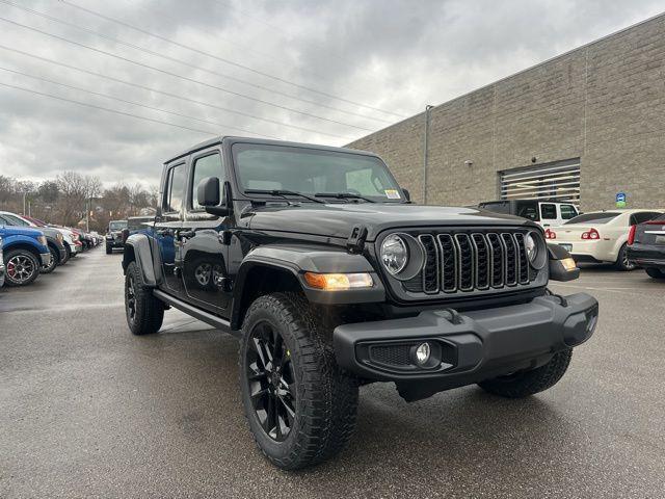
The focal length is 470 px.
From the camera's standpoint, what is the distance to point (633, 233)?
8750 mm

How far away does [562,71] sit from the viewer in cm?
1694

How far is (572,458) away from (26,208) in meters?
78.4

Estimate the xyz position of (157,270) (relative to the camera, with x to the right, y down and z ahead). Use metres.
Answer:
(-1.72, 0.21, 4.64)

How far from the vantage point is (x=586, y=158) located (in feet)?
53.7

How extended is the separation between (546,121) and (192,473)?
1861 cm

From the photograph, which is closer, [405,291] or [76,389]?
[405,291]

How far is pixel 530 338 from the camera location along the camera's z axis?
224 centimetres

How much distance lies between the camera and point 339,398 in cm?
216

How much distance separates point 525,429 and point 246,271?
6.28 feet

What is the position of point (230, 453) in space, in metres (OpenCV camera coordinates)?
(-0.56, 1.12, 2.58)

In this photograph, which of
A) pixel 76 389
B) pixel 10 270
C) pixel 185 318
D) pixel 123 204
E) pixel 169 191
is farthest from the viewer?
pixel 123 204

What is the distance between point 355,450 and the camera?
2.60m

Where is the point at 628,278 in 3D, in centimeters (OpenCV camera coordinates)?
(620, 60, 992)

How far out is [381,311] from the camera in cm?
223

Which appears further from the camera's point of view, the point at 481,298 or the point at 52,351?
the point at 52,351

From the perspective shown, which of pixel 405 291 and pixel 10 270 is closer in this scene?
pixel 405 291

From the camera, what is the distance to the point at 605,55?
15461mm

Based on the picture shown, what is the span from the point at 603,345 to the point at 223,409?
372 centimetres

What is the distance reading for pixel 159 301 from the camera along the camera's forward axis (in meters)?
5.13

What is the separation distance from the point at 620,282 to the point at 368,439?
8.50 metres

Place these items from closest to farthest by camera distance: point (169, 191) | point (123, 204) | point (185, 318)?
point (169, 191), point (185, 318), point (123, 204)

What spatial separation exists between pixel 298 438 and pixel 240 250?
1292 mm
